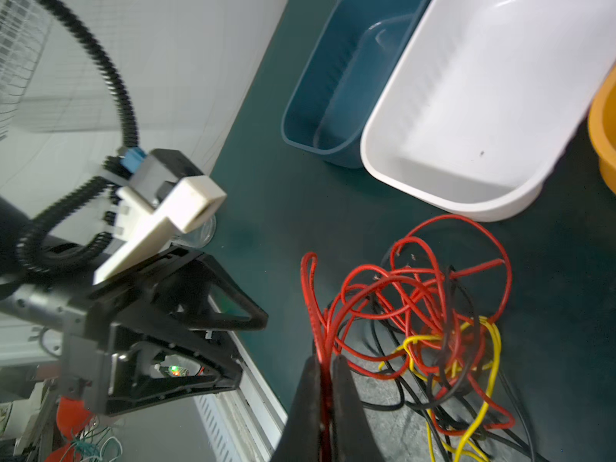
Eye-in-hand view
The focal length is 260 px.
Point (420,430) or point (357,350): which one is nearer the camera? Reply in plain English.
Answer: Between point (420,430) and point (357,350), the one more in the foreground is point (420,430).
Measure the straight-line distance from point (420,430) to point (336,60). Give it in meters. Reply in plain English.
Answer: The estimated distance from point (336,60) to point (420,430) is 0.449 m.
Guess how far point (457,36) is from the lens. Give it in meters. Reply in plain English.
Answer: Point (457,36) sits 0.273 m from the camera.
What is the Euclidean distance between point (357,350) and point (457,36) in meters? Reply in plain English.
Answer: The straight-line distance between point (357,350) and point (457,36) is 0.344 m.
Which is closer to where the photo was taken from, point (588,285) or point (52,407)? Reply in plain English.
Answer: Of point (588,285) and point (52,407), nearest the camera position is point (588,285).
Looking at this photo, what's the depth of point (336,60) in meters? Reply in plain English.
Answer: From where the picture was taken, point (336,60) is about 0.396 m away.
